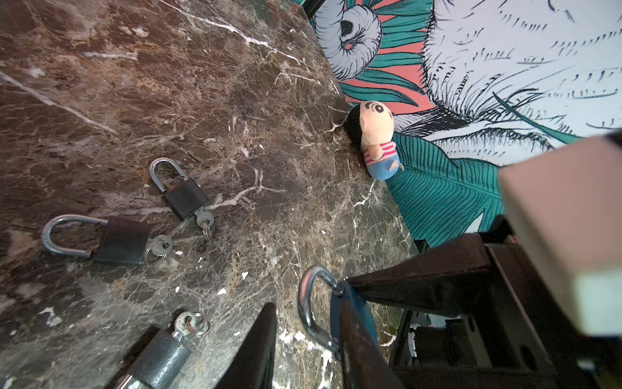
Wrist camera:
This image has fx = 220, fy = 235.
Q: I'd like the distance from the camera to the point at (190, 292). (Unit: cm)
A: 19.8
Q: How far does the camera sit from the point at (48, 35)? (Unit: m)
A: 0.186
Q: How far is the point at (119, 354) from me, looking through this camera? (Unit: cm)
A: 15.6
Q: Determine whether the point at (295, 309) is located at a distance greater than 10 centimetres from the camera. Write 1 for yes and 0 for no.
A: 1
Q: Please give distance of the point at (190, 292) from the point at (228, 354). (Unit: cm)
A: 6.5
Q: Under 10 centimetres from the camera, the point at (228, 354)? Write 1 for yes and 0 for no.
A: 0
